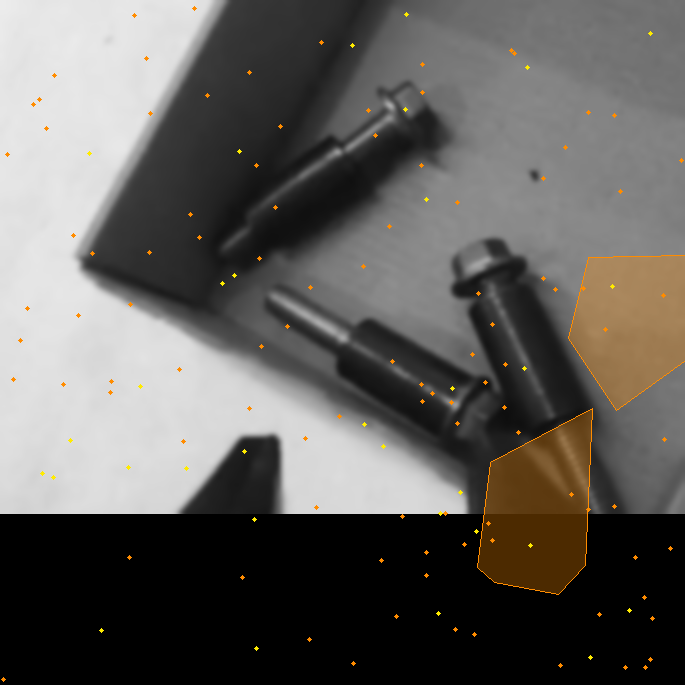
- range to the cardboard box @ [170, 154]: 8.1 in
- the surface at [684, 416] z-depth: 7.3 in
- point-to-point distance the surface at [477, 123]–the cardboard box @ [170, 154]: 3.3 in
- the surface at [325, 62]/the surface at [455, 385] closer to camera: The surface at [455, 385]
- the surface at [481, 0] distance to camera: 9.1 in
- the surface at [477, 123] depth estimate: 8.8 in
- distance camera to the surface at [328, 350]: 8.6 in
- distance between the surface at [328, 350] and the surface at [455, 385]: 1.7 in
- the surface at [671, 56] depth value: 8.1 in
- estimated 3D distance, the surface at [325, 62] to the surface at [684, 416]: 5.4 in
